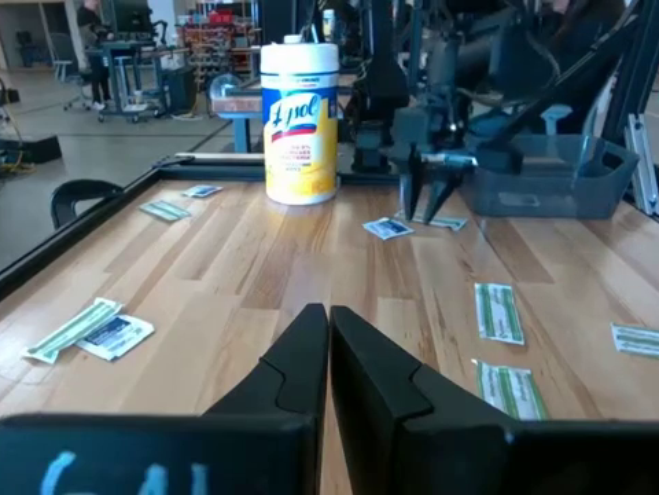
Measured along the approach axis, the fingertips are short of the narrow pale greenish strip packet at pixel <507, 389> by 0.17 metres.
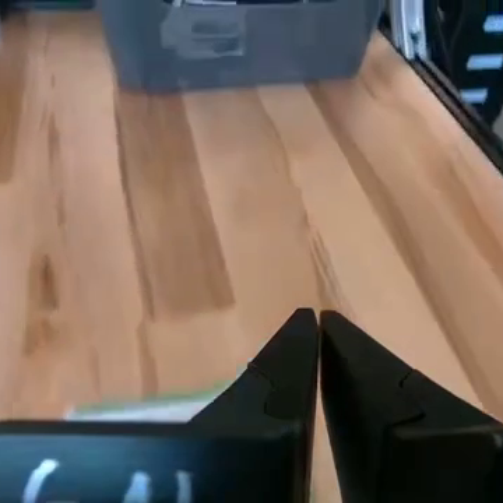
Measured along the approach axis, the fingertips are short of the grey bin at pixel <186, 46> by 0.21 metres.
